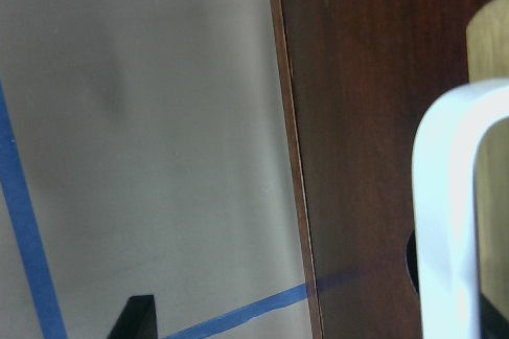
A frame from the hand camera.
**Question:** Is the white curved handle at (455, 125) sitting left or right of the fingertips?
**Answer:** right

